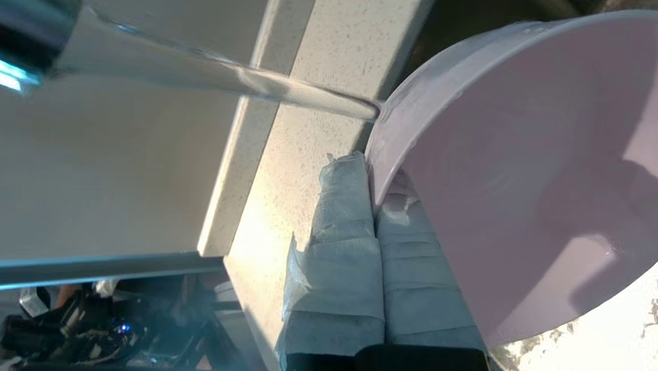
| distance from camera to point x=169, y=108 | 44 cm |
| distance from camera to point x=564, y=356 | 41 cm |
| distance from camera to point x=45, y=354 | 71 cm |
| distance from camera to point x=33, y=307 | 65 cm |
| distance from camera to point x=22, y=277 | 53 cm |
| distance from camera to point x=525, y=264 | 19 cm |
